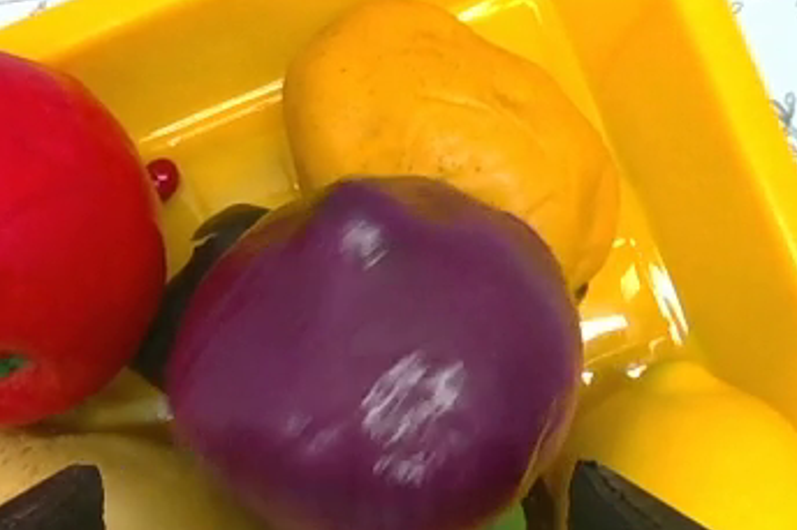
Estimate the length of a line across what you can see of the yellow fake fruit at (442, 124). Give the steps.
Physical span ≈ 8.3 cm
Opposite edges: (291, 68), (617, 189)
Apparent span = √((617 − 291)² + (189 − 68)²) = 348 px
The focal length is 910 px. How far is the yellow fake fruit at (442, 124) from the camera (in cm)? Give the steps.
Depth = focal length × physical span / apparent span = 910 × 8.3 / 348 = 21.7 cm
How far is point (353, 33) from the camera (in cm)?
21.2
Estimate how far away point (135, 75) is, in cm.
22.6
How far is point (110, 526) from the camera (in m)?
0.19
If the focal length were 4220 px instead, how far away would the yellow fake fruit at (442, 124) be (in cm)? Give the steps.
Depth = focal length × physical span / apparent span = 4220 × 8.3 / 348 = 100.6 cm
